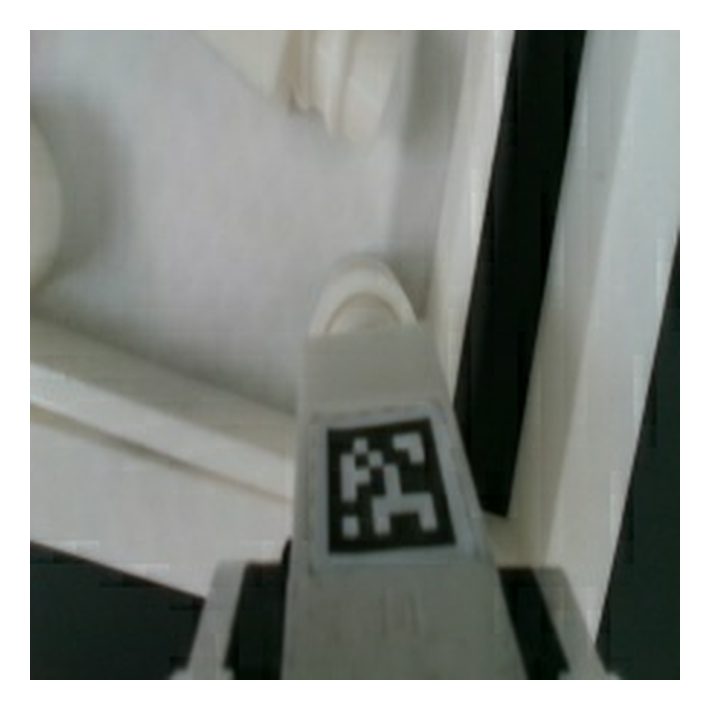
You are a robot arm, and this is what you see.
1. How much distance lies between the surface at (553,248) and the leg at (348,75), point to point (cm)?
Roughly 7.7 centimeters.
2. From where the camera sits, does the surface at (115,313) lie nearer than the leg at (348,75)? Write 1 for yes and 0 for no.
0
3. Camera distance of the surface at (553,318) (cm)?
Roughly 14.4 centimeters.
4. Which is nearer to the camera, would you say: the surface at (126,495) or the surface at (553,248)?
The surface at (126,495).
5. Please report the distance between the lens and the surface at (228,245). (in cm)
Roughly 14.4 centimeters.
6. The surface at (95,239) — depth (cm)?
Roughly 14.1 centimeters.
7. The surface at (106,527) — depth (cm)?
Roughly 12.8 centimeters.
